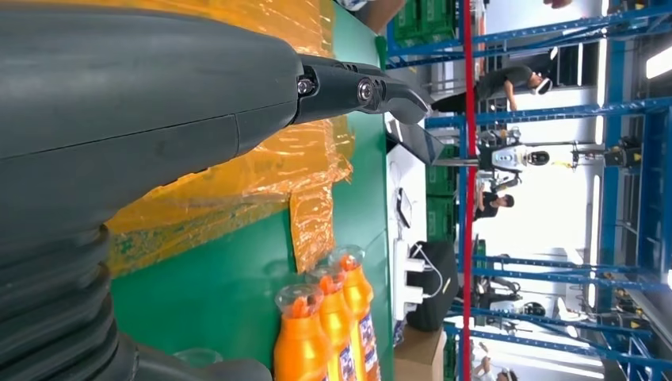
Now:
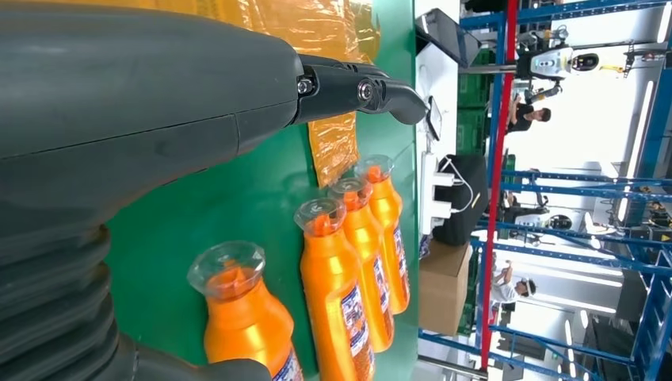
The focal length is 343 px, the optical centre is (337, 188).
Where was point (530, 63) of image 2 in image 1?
[491, 157]
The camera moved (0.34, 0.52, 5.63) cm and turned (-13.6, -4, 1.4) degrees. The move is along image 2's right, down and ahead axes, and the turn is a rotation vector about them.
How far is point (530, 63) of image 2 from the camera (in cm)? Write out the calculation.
Match in image 1: (491, 157)
Lens distortion: small
Corrected for the turn = (491, 157) rotated by (13.6, 4, -1.4) degrees = (528, 64)
Parallax in x = 528 - 530 = -2 px, too small to triangulate
Depth: about 455.2 cm
